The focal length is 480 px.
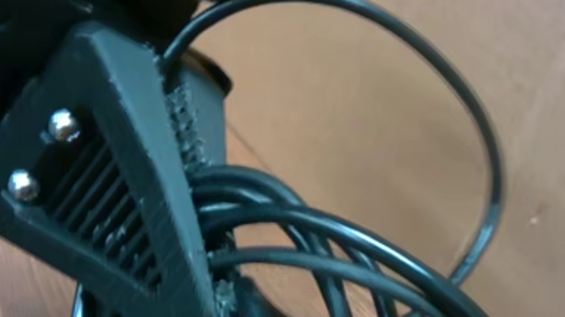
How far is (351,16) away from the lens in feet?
1.577

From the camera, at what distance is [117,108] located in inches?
4.51

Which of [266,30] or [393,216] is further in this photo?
[266,30]

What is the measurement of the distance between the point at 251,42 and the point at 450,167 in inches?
14.39

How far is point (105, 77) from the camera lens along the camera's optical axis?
0.115m

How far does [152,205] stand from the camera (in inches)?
4.41

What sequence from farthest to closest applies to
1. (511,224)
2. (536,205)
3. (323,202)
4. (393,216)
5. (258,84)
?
1. (258,84)
2. (323,202)
3. (393,216)
4. (511,224)
5. (536,205)

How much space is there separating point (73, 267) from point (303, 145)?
513 millimetres

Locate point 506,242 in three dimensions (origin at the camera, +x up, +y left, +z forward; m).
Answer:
(-0.070, -0.186, 0.385)

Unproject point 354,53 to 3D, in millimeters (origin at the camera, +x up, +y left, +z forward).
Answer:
(106, -74, 491)

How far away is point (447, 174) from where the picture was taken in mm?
422

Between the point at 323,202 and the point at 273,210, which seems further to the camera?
the point at 323,202

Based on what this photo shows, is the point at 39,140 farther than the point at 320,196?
No

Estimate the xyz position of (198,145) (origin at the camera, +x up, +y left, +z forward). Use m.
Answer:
(0.003, 0.023, 0.132)

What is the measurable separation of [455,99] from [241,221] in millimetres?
325

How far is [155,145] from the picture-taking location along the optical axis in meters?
0.115

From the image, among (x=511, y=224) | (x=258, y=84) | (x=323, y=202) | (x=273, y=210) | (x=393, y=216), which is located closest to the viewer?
(x=273, y=210)

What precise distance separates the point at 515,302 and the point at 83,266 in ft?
1.250

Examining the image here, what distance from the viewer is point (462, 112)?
39.0 cm

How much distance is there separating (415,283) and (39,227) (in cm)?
9.5

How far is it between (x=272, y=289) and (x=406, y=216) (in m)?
0.185

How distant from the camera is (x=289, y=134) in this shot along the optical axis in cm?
65.1

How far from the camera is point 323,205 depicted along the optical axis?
24.44 inches
